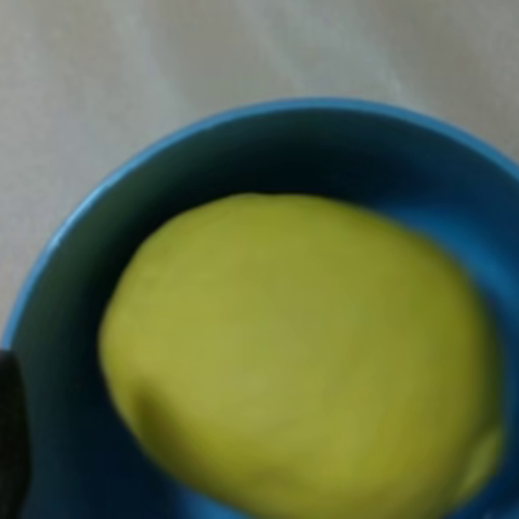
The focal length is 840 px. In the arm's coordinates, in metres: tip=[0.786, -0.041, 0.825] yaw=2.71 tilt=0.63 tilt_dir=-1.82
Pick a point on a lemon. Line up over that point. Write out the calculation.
Lemon: pixel (301, 354)
Spot straight below the gripper: (345, 395)
Error right in the image ≈ -0.007 m
Error up in the image ≈ 0.007 m
Image right, in the arm's axes = (cos(yaw), sin(yaw)) = (cos(2.71), sin(2.71)) = (-0.908, 0.418)
Image up, in the arm's axes = (-sin(yaw), cos(yaw)) = (-0.418, -0.908)
Move = error right × image right + error up × image up = -0.007 × (-0.908, 0.418) + 0.007 × (-0.418, -0.908) = (0.003, -0.009) m
Goal = tip + move = (0.786, -0.041) + (0.003, -0.009) = (0.789, -0.050) m
Length of the move = √(0.003² + (-0.009)²) = 0.009 m
Lined up already (within 0.02 m)? 0.009 < 0.02, so yes
